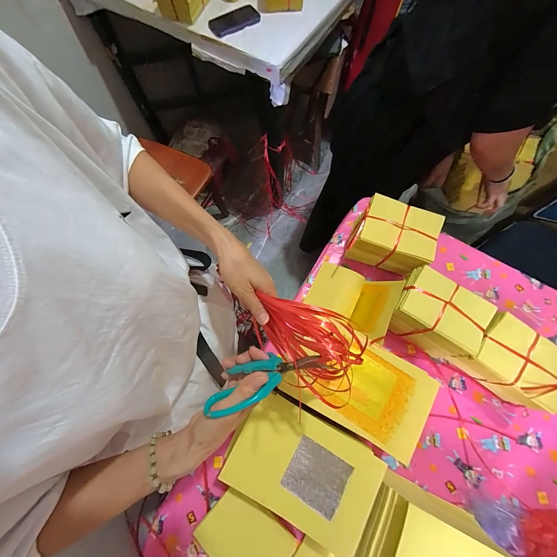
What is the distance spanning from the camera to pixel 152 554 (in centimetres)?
49.0

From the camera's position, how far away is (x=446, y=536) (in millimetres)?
371

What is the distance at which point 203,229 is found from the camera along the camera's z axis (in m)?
0.34

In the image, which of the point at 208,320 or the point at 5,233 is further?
the point at 208,320

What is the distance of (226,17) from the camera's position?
853 millimetres

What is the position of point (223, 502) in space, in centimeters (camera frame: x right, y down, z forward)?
(-10.6, 43.3, 49.7)

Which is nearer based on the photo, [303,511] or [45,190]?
[45,190]

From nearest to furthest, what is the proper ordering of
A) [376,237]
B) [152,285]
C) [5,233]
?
[5,233], [152,285], [376,237]

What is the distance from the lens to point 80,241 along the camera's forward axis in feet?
0.61

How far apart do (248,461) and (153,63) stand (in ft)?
5.50

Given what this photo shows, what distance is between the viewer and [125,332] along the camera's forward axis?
0.23 meters

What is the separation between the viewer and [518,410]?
1.890 ft

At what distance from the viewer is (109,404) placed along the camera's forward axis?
211 millimetres

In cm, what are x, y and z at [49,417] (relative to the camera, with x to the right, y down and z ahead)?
(-15.6, 9.5, 17.5)

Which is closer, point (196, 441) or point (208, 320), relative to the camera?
point (196, 441)

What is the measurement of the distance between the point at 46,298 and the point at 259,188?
59.78 inches

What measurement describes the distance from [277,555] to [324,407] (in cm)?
27.3

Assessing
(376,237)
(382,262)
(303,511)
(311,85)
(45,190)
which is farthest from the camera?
(311,85)

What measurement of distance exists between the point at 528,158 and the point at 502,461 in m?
1.02

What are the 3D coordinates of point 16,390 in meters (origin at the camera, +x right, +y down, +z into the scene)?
(-0.158, 0.067, 0.155)

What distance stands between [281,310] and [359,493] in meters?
0.37

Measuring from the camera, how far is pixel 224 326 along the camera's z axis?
0.48 metres

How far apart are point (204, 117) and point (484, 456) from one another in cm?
179.3
